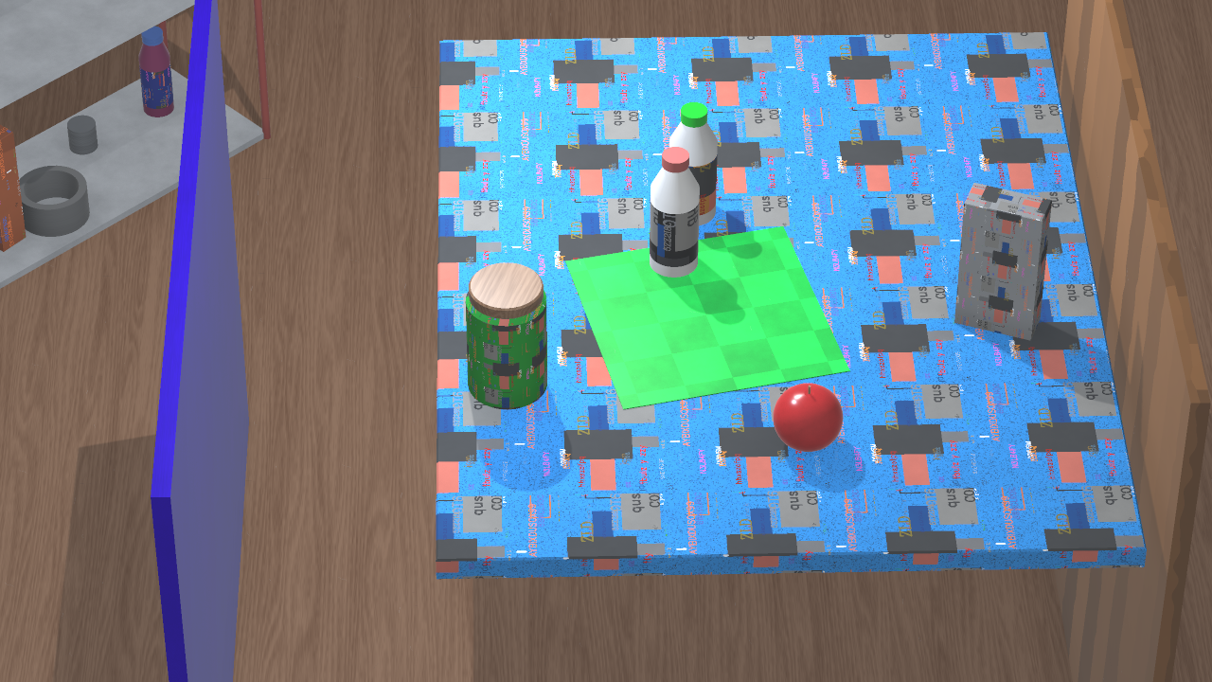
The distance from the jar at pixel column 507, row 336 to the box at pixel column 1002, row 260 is 0.55m.
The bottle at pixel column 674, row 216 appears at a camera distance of 4.29m.
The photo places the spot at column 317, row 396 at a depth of 5.13m.
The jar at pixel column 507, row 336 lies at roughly 4.10m from the camera.
